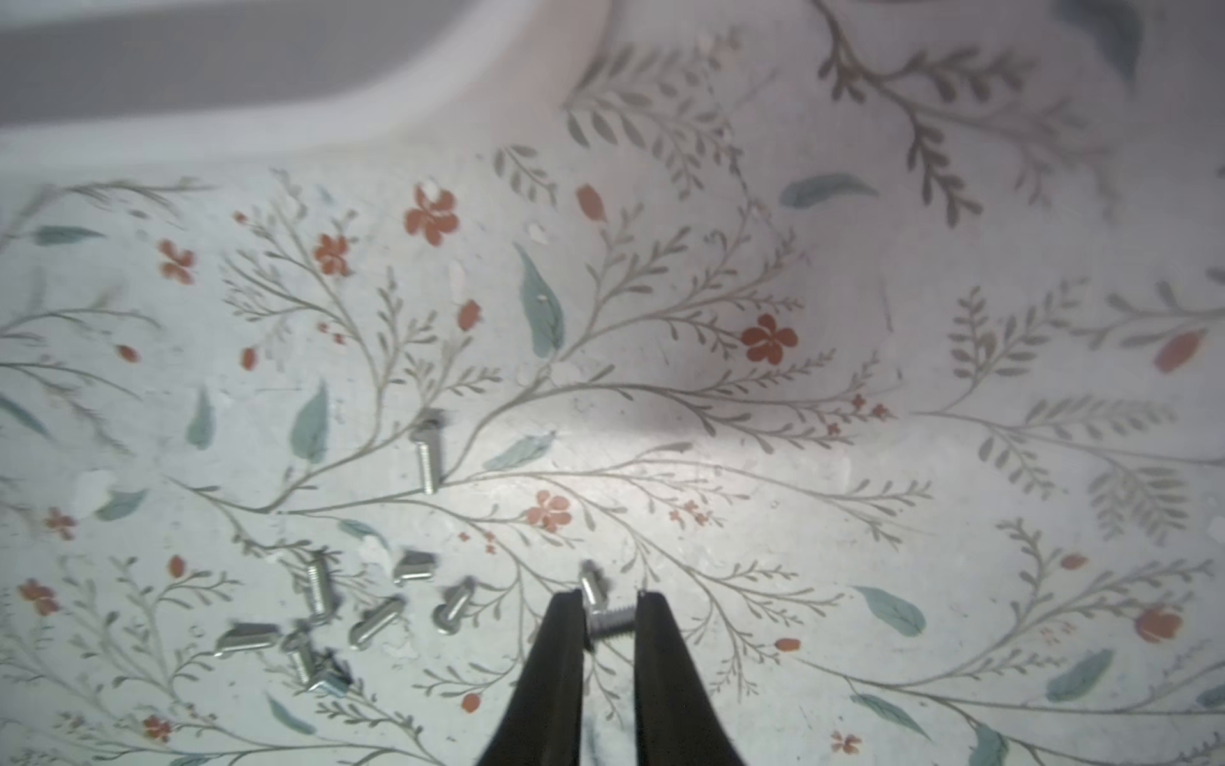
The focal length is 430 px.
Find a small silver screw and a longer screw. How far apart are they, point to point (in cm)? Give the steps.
Small silver screw: pixel (448, 613), depth ≈ 15.6 cm
Longer screw: pixel (321, 599), depth ≈ 16.5 cm
Offset across the image ≈ 5.2 cm
Depth offset = 16.5 − 15.6 = 0.9 cm
Straight-line distance = √(offset across the image² + depth offset²) = √(5.2² + 0.9²) = 5.3 cm
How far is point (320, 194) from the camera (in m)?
0.131
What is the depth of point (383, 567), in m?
0.164
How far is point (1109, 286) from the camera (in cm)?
11.0
